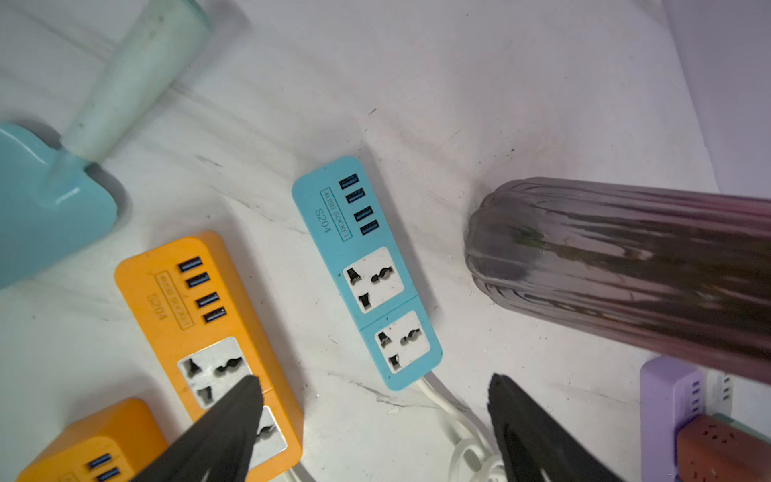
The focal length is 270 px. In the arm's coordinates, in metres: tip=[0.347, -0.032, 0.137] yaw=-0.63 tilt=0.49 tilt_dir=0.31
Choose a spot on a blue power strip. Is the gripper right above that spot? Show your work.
Blue power strip: pixel (366, 271)
Going straight down, the gripper lands at: (335, 295)
Gap right in the picture ≈ 0.017 m
Gap up in the picture ≈ 0.022 m
Picture right, in the arm's axes = (cos(yaw), sin(yaw)) = (cos(-0.63), sin(-0.63)) = (0.808, -0.589)
Picture up, in the arm's axes = (-sin(yaw), cos(yaw)) = (0.589, 0.808)
Move = gap right × picture right + gap up × picture up = 0.017 × (0.808, -0.589) + 0.022 × (0.589, 0.808) = (0.027, 0.008) m
Goal = tip + move = (0.347, -0.032) + (0.027, 0.008) = (0.374, -0.024) m
Length of the move = √(0.027² + 0.008²) = 0.028 m
Lined up (within 0.02 m)? 0.028 ≥ 0.02, so no
